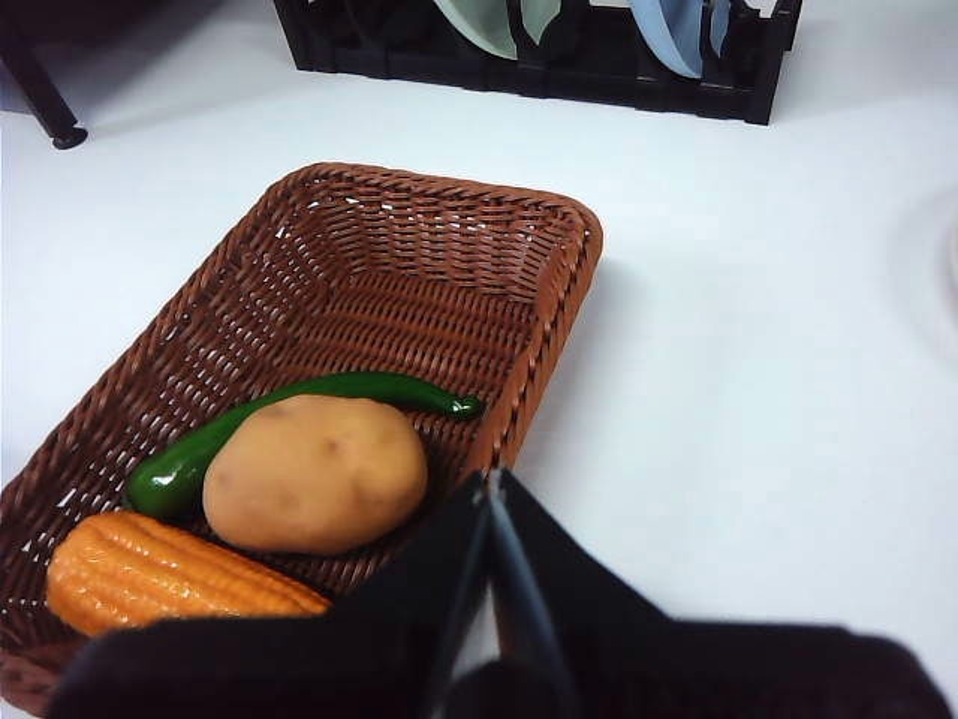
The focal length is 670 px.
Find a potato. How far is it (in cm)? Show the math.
Position in the image: (318, 475)
Edges: (208, 468), (425, 480)
Apparent size = √((425 − 208)² + (480 − 468)²) = 217 px
Physical size ≈ 8.5 cm
Distance = focal length × physical size / apparent size = 670 × 8.5 / 217 = 26.2 cm
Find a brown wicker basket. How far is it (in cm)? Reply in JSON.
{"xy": [443, 280], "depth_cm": 39.8}
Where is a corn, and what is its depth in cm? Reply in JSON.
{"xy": [127, 569], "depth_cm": 25.2}
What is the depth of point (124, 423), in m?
0.304
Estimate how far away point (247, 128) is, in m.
0.541
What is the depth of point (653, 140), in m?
0.488
